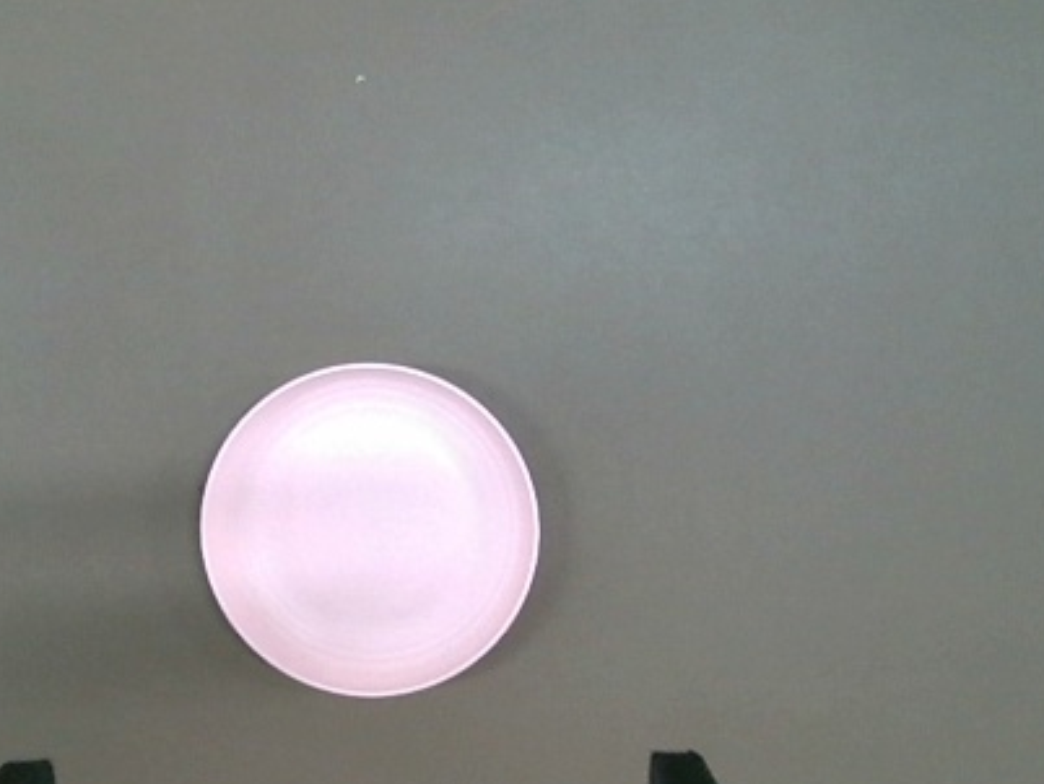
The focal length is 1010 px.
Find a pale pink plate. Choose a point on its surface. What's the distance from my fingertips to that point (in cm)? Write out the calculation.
Where the fingertips would meet: pixel (355, 777), depth ≈ 16.4 cm
Pale pink plate: pixel (367, 528), depth ≈ 59.8 cm
Forward = object depth − fingertip depth = 59.8 − 16.4 = 43.4 cm
Right of the fingertips ≈ -2.2 cm
Down from the fingertips ≈ 0.9 cm
Distance = √(forward² + right² + down²) = √(43.4² + (-2.2)² + 0.9²) = 43.5 cm
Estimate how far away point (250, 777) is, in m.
0.618
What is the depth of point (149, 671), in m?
0.615
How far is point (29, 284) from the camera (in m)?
0.596
